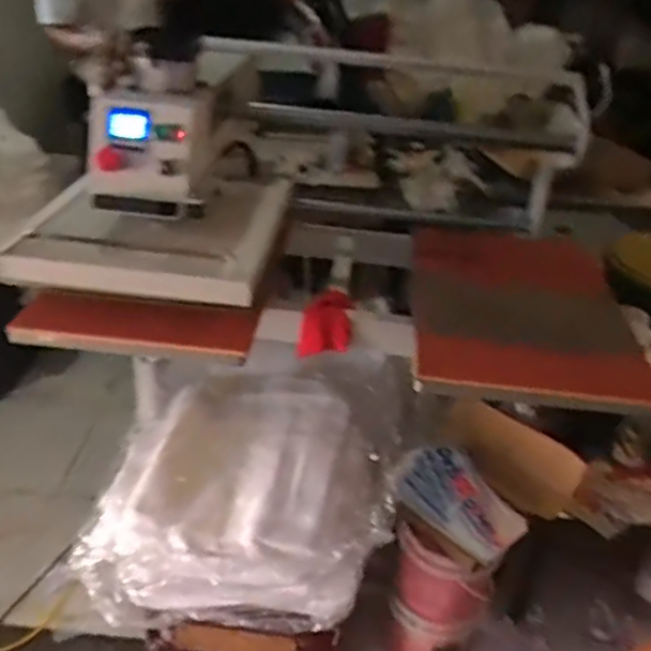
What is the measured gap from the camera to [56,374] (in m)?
2.284

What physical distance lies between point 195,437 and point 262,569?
0.316m

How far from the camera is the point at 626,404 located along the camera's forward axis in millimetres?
1148

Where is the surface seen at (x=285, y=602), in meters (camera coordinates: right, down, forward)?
(-0.077, 0.531, 1.305)

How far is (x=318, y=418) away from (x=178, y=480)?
0.329 metres

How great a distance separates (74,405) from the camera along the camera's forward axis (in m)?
2.321

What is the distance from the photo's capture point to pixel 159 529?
3.979 ft

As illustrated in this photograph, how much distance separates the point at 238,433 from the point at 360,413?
0.866 ft

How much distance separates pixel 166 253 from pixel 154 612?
74.0 centimetres

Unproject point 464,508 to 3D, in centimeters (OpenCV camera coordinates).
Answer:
(28.2, 37.1, 138.1)

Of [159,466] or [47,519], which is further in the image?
[47,519]

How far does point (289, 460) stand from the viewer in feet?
4.541

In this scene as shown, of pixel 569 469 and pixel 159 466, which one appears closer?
pixel 159 466

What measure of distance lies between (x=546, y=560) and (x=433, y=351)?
2.259 ft

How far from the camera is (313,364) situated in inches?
61.81

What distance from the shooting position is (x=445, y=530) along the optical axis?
133.1 centimetres

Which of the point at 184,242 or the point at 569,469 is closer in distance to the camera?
the point at 184,242

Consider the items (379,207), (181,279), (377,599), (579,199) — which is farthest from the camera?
(579,199)

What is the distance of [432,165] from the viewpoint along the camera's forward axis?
2149mm

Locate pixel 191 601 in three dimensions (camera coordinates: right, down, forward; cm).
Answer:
(-25.9, 53.1, 131.1)

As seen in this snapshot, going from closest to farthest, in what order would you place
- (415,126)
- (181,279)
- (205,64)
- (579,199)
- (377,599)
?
(181,279)
(205,64)
(377,599)
(415,126)
(579,199)

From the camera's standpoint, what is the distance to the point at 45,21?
2.128 metres

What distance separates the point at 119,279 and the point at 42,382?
134.4cm
